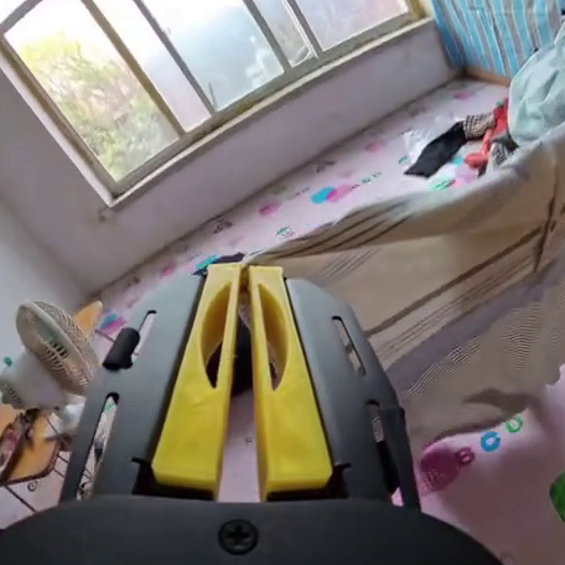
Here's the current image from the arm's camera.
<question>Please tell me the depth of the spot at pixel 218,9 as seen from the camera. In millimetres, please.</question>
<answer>2045 mm</answer>
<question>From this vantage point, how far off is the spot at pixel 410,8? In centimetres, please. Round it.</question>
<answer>232 cm</answer>
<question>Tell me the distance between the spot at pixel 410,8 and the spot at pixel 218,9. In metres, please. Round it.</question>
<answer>1.63 m</answer>
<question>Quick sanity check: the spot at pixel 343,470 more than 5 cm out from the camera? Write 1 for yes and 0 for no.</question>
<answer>1</answer>
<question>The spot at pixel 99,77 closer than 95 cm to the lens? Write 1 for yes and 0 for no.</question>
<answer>0</answer>
